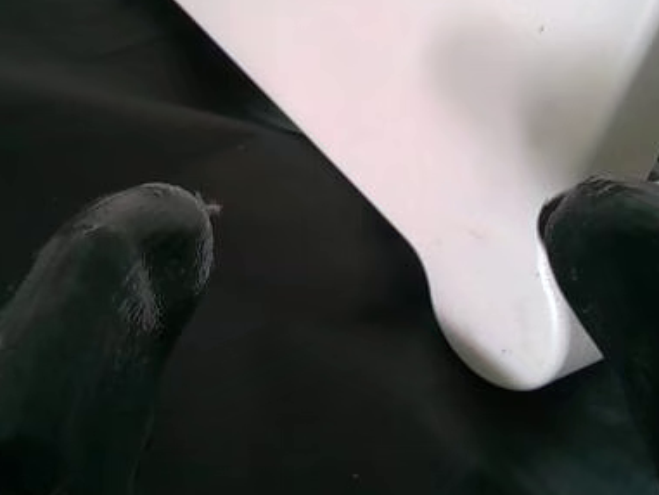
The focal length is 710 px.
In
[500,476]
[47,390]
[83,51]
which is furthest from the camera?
[83,51]

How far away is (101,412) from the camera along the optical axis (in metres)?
0.066

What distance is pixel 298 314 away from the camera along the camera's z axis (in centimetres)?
22.9

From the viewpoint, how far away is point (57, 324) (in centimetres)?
6.4

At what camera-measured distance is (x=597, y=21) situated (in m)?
0.170

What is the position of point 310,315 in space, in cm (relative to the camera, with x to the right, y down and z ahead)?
(-0.6, 2.2, 22.9)

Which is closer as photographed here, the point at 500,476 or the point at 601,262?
the point at 601,262

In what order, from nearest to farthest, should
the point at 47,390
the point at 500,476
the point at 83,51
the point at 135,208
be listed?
the point at 47,390 < the point at 135,208 < the point at 500,476 < the point at 83,51

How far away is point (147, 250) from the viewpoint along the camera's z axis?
0.080m

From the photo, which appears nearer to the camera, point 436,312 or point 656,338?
point 656,338

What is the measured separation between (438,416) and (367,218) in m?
0.084

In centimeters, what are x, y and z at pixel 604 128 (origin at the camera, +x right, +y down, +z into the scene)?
(7.0, -3.0, 17.8)

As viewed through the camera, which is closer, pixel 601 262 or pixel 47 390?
pixel 47 390

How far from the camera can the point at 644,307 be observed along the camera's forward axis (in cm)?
7.8

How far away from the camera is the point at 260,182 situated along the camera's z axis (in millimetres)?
275

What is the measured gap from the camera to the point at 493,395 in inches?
8.65

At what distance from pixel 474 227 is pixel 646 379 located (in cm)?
15.0

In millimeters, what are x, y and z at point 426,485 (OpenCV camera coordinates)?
(26, 62, 192)

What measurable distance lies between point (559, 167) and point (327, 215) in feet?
0.323

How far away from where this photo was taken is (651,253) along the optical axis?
7.7 cm

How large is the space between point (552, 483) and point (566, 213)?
127 millimetres

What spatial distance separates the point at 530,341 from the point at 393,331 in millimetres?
43
